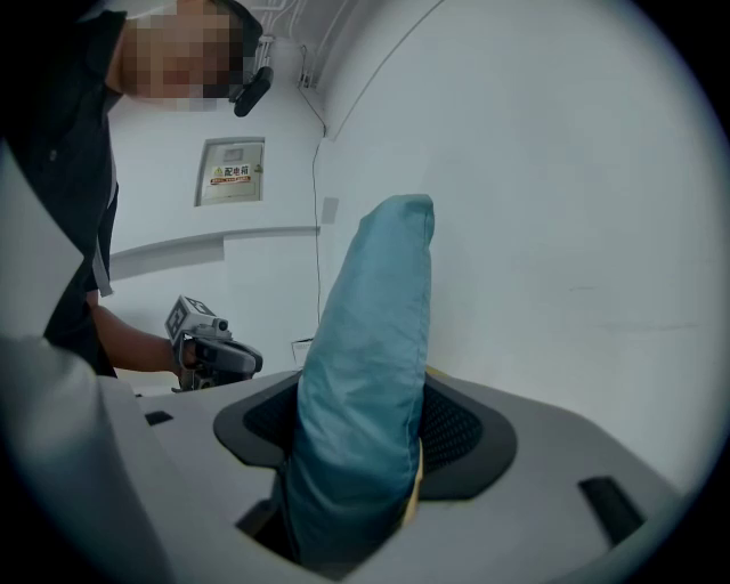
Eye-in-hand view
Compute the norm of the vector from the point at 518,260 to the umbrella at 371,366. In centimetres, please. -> 41.7 centimetres.
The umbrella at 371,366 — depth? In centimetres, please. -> 8.3 centimetres.
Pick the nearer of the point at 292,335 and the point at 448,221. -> The point at 448,221.
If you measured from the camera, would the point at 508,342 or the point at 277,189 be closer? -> The point at 508,342.
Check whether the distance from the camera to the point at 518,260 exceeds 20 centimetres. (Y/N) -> Y.
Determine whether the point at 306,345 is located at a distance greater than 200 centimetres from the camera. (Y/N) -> N.
